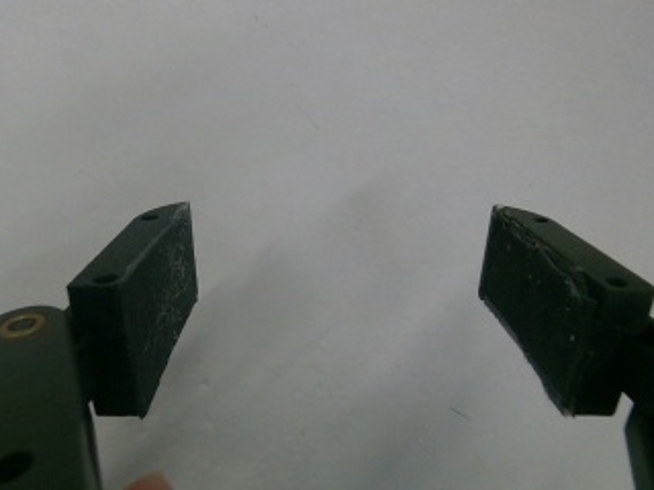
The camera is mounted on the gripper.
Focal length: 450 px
Would you say the surface at (601, 233) sits under 10 inches away from the camera? Answer yes or no.
Answer: Yes.
What is the direct line distance between the surface at (452, 60) and the surface at (569, 313), in inches? Reply in plain English.
Answer: 5 inches
In this picture, how far from the camera is the surface at (289, 160), in inches? Reply in plain English.
Answer: It's about 6 inches away.
which is deeper the surface at (452, 60) or the surface at (144, 88)
Reply in plain English.
Answer: The surface at (452, 60) sits farther back.
Depth to the surface at (569, 313), please. I need it in inches. Reply in plain English.
Answer: Maybe 3 inches.
Determine the distance from the surface at (229, 282) to the surface at (612, 129). I need it in inches. Reply in plain English.
Answer: Just about 7 inches.
For the surface at (612, 129) and the surface at (229, 282), which is farther from the camera? Reply in plain English.
Answer: The surface at (612, 129) is farther.
